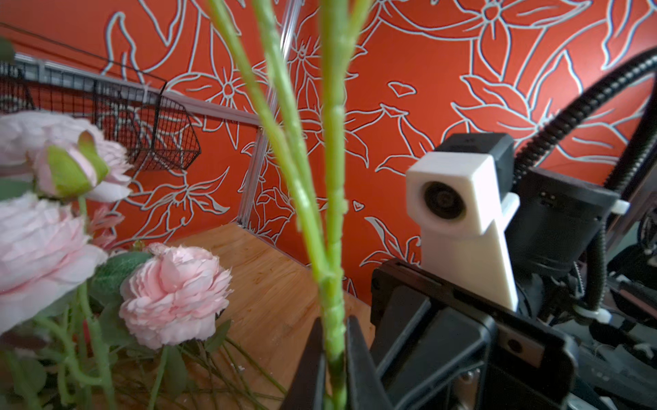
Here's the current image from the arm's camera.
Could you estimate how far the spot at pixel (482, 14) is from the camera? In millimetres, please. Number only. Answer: 589
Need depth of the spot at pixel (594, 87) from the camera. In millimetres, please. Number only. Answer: 109
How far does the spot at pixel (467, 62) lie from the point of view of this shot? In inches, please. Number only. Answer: 24
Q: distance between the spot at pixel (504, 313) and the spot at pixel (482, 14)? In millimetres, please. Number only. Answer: 745
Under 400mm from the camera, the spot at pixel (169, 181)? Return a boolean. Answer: False
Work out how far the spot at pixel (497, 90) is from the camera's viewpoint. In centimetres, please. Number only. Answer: 60
